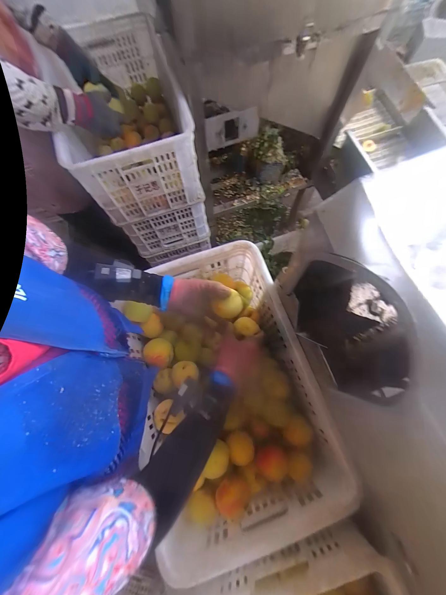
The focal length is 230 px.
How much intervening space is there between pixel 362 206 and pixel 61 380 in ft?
0.987

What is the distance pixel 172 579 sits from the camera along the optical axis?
0.359m

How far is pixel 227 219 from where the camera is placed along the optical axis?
162.4 cm

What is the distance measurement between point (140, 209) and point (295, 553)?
95.8cm

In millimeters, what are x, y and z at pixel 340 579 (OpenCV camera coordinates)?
(188, 451, 371)

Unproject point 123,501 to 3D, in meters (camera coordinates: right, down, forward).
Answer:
(-0.105, 0.215, 0.245)

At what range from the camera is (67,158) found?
598 millimetres

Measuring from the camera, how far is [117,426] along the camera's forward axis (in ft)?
0.849

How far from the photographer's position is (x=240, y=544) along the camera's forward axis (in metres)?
0.381

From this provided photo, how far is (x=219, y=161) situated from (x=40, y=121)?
32.96 inches

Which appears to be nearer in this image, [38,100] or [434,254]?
[434,254]

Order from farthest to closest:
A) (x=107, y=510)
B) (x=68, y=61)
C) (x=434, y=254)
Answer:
(x=68, y=61)
(x=107, y=510)
(x=434, y=254)

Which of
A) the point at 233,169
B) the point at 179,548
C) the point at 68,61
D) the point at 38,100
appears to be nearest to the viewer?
the point at 179,548

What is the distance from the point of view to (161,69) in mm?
716

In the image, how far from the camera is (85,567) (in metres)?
0.184

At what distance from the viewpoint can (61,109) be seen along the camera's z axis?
1.866 ft

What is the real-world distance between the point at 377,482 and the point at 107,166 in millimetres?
889

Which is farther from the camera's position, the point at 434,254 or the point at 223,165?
the point at 223,165

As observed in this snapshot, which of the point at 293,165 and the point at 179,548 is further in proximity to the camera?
the point at 293,165

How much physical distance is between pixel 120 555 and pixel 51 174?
36.53 inches

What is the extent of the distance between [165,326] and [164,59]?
0.757m

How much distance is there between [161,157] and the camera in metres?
0.631

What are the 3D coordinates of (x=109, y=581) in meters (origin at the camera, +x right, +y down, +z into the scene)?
(-0.100, 0.251, 0.205)
